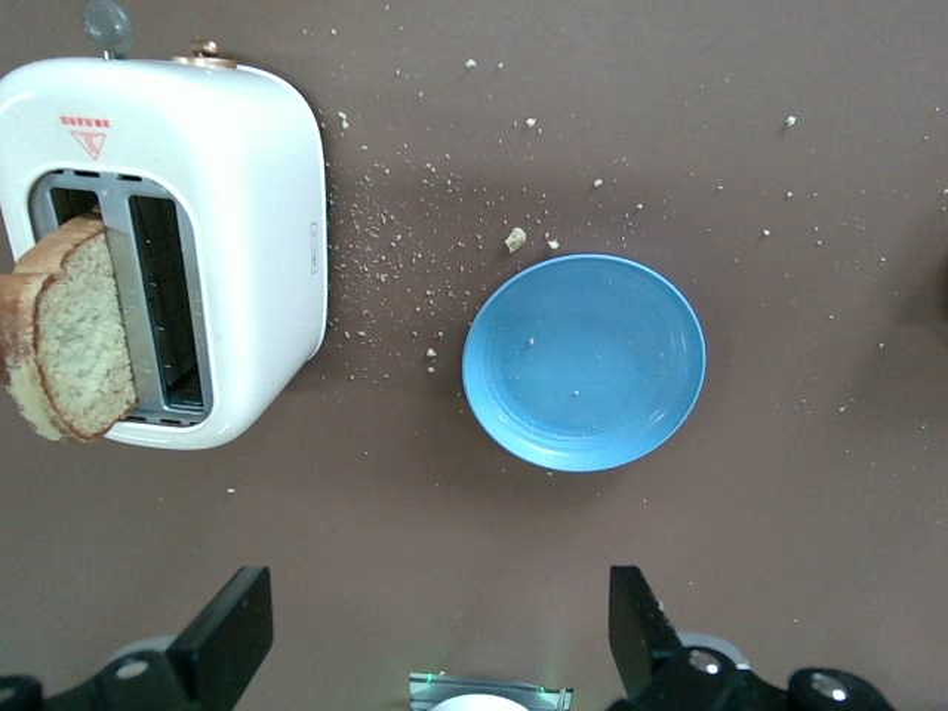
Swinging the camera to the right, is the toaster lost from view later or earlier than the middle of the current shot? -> Earlier.
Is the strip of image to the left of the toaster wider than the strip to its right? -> No.
